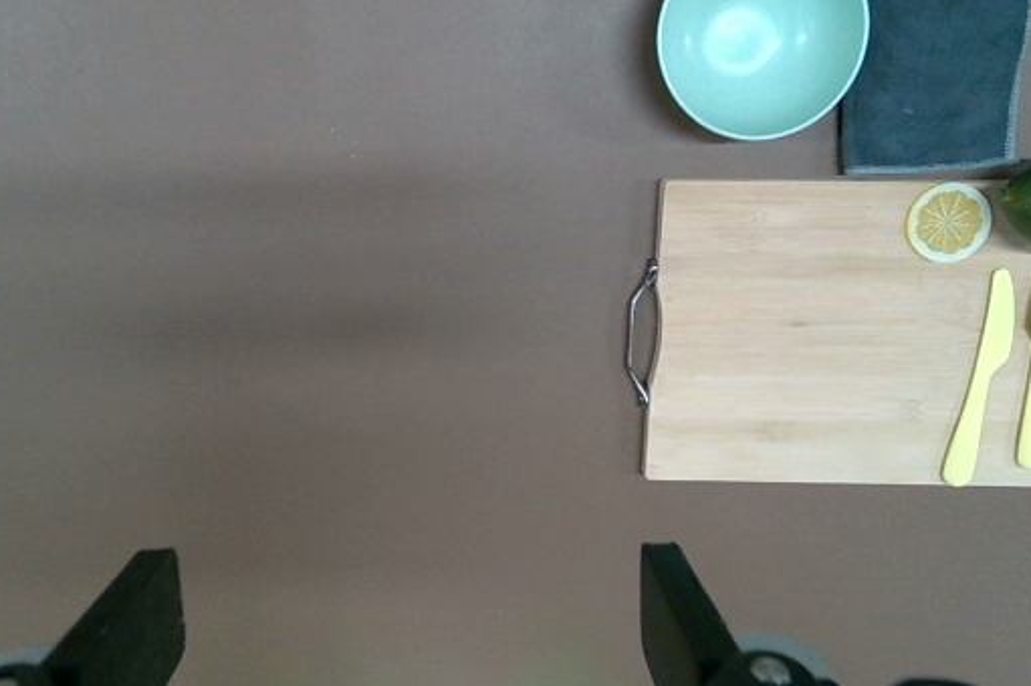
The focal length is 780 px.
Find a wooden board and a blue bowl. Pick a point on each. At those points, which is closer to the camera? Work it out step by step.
Wooden board: at (816, 346), depth ≈ 58.4 cm
Blue bowl: at (763, 23), depth ≈ 52.8 cm
Comparison: 52.8 < 58.4
Closer: blue bowl
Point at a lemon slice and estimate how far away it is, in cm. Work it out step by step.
Pixel: (951, 218)
Edges: (906, 221), (991, 221)
Apparent size = 991 - 906 = 85 px
Physical size ≈ 6.0 cm
Depth = focal length · physical size / apparent size = 780 · 6.0 / 85 = 55.1 cm
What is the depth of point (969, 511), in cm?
61.8
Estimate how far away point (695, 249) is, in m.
0.57
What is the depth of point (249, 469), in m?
0.64
